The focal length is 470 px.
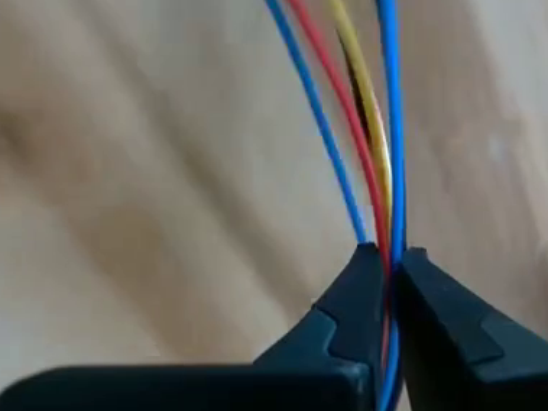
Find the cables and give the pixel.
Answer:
(367, 102)

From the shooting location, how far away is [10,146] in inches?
5.24

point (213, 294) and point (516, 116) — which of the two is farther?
point (213, 294)

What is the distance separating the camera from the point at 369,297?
3.02 inches

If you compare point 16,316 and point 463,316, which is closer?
point 463,316

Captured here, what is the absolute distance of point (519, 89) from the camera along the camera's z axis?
112 millimetres

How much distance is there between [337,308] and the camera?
0.241 feet

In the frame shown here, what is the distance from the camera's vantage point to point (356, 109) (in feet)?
0.38

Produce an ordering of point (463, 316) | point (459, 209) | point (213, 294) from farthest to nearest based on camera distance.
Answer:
point (213, 294), point (459, 209), point (463, 316)

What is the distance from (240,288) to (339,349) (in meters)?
0.09

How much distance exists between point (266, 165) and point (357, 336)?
0.07 metres

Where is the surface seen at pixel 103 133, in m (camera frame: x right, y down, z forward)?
(-0.043, -0.019, 0.129)

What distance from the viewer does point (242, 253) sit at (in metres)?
0.14

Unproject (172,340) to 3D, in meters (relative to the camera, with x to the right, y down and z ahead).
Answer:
(-0.032, 0.044, 0.161)

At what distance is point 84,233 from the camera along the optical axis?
144 mm

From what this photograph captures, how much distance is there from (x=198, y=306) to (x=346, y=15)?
0.10 metres

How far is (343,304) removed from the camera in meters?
0.07
